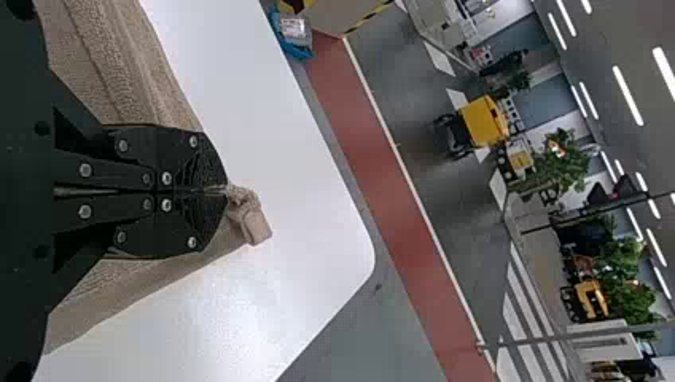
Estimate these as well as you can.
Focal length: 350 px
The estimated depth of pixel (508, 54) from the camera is 13.06m.
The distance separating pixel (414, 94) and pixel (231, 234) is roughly 4.29m.
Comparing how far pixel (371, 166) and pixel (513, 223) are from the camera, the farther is pixel (513, 223).
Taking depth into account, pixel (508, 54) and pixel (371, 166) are 13.20m apart.
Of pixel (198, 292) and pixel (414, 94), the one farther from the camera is pixel (414, 94).
